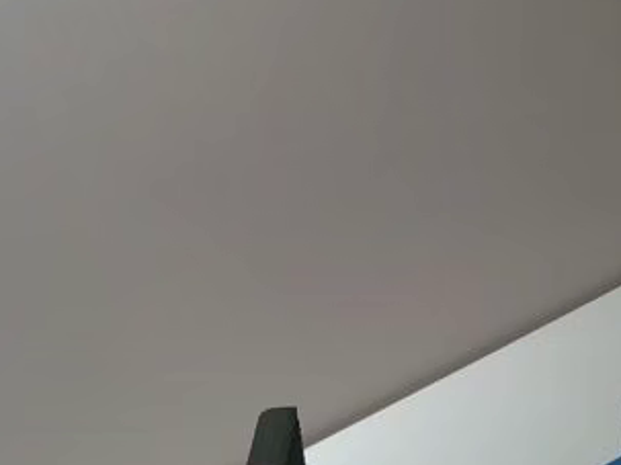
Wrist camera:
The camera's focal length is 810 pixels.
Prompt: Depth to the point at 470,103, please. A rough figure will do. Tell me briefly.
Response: Somewhere near 58 centimeters.

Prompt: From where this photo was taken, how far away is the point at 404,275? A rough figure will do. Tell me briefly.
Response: Estimated at 60 centimeters.

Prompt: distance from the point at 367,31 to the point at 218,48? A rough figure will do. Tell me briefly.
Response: It comes to 10 centimeters.

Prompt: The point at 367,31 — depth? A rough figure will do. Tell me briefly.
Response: Approximately 54 centimeters.

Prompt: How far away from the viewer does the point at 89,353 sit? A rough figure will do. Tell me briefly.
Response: That's 55 centimeters.

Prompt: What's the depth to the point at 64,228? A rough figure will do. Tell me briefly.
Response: Around 53 centimeters.

